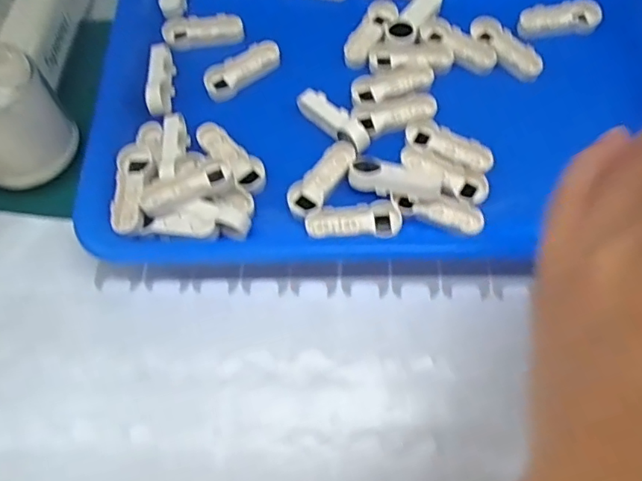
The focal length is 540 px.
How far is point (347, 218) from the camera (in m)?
0.290
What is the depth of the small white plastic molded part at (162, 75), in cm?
32.6
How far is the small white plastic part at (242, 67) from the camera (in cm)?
33.2
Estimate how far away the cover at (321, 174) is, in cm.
30.4
